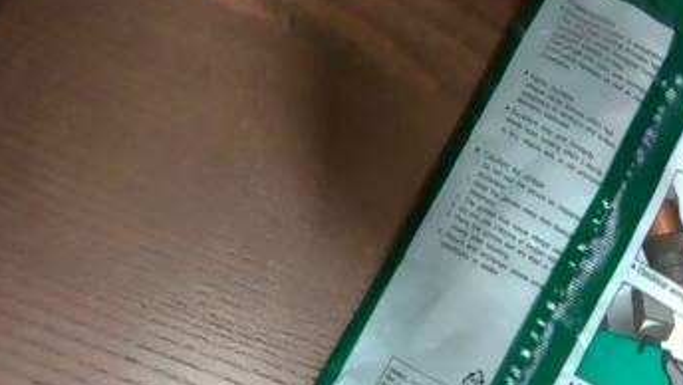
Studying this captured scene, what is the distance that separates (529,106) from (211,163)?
0.115 meters

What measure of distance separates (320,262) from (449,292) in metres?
0.048

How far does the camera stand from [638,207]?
222mm

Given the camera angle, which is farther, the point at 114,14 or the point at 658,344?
the point at 114,14

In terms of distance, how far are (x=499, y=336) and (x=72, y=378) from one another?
0.147m

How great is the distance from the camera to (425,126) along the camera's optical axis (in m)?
0.240

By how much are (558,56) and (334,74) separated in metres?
0.083

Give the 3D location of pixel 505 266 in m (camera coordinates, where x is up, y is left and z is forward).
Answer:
(-0.026, -0.058, 0.222)

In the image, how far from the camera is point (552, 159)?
22.3 centimetres

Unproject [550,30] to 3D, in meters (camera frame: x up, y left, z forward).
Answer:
(0.060, -0.077, 0.230)

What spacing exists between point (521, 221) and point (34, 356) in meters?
0.172

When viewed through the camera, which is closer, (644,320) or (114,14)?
(644,320)

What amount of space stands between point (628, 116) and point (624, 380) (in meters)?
0.097

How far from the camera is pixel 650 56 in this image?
0.227 metres

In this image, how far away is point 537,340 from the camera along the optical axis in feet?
0.722

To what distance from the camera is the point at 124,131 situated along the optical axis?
0.240 metres

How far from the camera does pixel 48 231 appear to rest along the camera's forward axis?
9.41 inches

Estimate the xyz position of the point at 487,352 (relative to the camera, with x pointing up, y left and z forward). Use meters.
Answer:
(-0.056, -0.051, 0.220)

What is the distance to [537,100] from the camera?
0.744 feet

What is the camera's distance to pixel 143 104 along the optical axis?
24.0 centimetres
